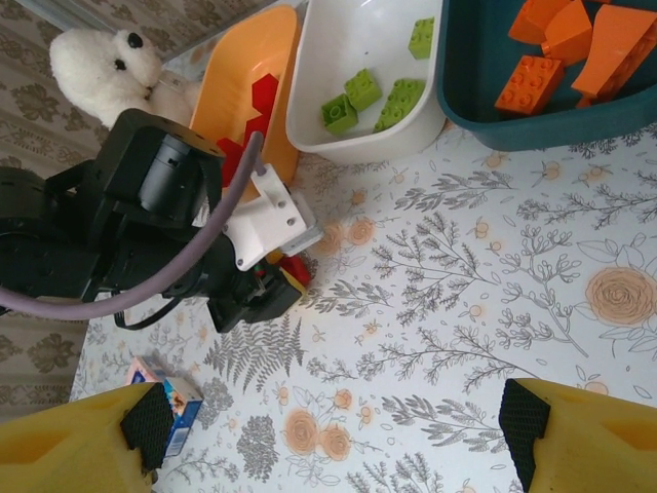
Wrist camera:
Which direction should a lid resting on the lime green lego at (363, 91) be shifted in the image to cover the orange lego at (537, 76) instead, left or right?
Answer: Right
An arrow drawn on the photo from the orange lego at (537, 76) to the lime green lego at (363, 91) points which way horizontally, right or left?
Answer: Left
